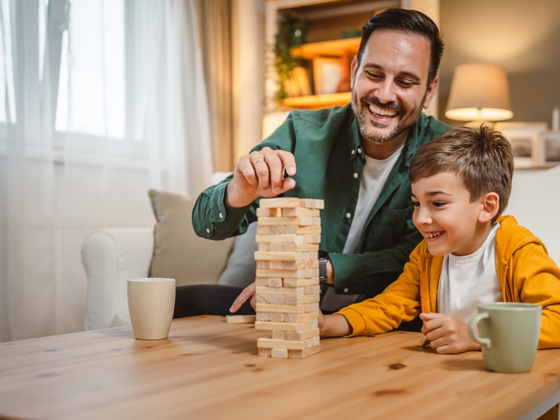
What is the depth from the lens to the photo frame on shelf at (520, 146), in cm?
345.3
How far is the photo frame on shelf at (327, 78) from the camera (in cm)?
361.1
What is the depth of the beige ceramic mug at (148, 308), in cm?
93.6
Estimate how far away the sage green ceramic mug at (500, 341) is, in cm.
71.9
